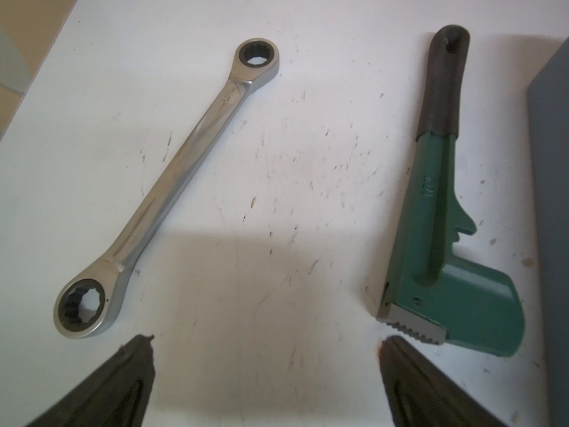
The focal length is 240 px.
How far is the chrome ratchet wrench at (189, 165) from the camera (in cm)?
15.6
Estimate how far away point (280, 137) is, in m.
0.181
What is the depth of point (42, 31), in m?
0.244
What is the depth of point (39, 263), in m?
0.159
